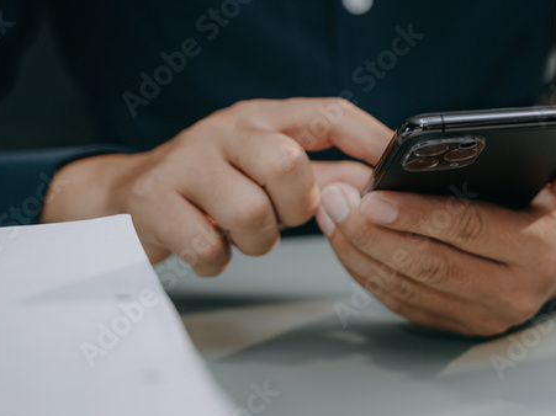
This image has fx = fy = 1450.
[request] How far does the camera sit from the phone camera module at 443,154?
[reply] approximately 48.9 cm
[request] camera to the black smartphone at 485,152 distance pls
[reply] approximately 49.5 cm
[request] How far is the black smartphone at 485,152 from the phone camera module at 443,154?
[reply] approximately 1.5 cm
